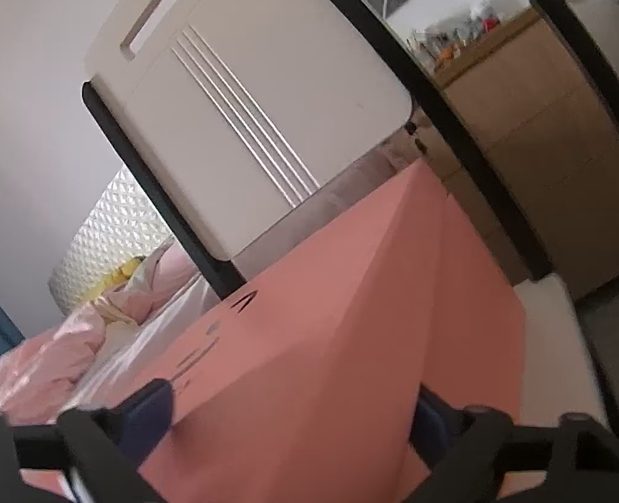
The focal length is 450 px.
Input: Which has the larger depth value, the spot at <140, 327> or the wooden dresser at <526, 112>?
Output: spot at <140, 327>
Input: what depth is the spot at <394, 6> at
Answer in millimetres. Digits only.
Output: 1091
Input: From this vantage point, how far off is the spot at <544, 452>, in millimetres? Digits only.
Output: 77
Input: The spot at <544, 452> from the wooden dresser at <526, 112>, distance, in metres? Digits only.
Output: 0.795
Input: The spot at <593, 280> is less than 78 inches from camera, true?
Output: yes
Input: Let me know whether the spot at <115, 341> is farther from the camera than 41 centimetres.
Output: yes
